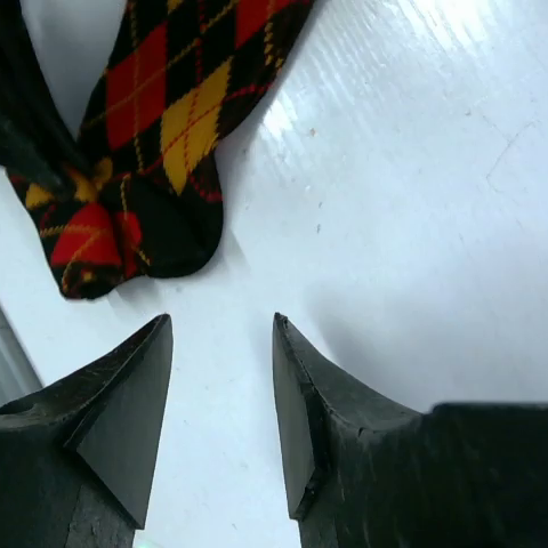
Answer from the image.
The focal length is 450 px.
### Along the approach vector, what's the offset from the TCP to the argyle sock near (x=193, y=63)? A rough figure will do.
approx. 11 centimetres

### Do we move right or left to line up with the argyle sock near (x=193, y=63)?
left

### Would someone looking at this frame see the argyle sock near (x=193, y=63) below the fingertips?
no

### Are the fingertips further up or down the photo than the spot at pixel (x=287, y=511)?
up

